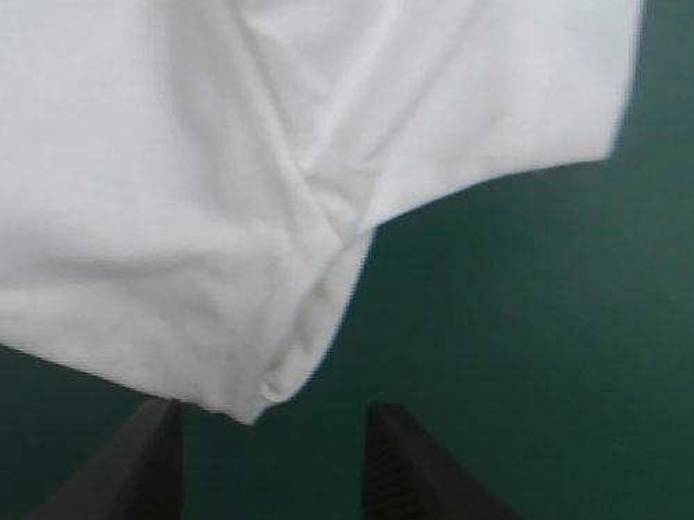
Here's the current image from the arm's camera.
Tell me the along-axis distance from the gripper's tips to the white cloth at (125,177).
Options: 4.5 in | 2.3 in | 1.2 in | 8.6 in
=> 2.3 in
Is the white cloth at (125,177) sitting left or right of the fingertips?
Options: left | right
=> left
